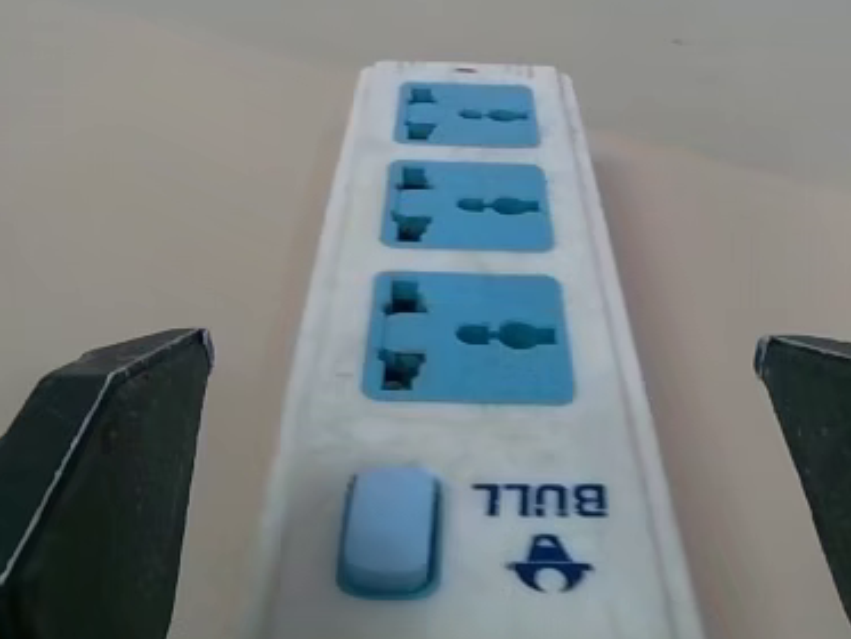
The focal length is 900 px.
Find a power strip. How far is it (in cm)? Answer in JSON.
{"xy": [475, 578], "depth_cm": 12.1}
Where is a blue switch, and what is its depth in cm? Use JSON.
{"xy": [393, 500], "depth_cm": 12.8}
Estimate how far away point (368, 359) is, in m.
0.157
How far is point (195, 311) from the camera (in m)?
0.226
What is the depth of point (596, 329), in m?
0.165
